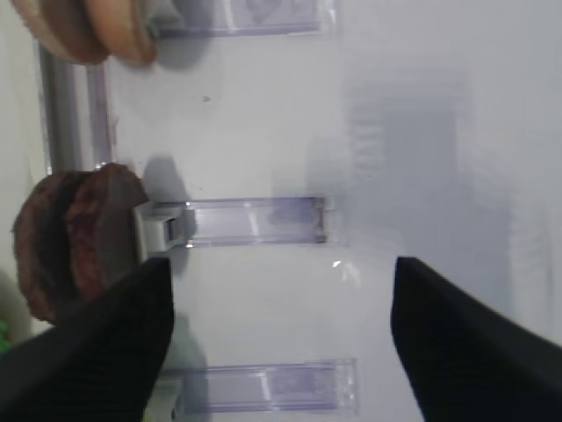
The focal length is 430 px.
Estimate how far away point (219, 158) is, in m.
0.308
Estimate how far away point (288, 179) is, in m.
0.309
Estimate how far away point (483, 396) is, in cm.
7.3
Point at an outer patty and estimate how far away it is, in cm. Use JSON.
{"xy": [41, 248], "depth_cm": 22.6}
